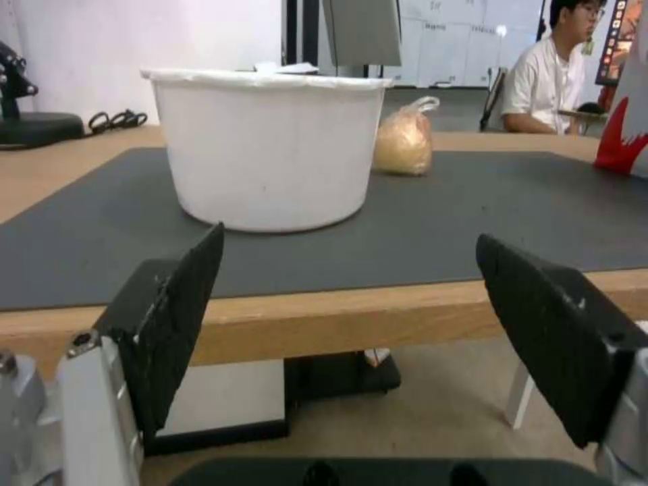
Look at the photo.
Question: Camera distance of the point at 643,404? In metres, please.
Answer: 0.069 m.

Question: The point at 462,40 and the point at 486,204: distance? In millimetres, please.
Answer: 2858 mm.

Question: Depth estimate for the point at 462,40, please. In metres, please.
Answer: 2.744 m.

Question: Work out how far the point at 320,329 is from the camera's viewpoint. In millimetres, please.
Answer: 209 mm.

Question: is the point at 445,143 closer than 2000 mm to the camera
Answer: Yes.

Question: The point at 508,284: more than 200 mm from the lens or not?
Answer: No.

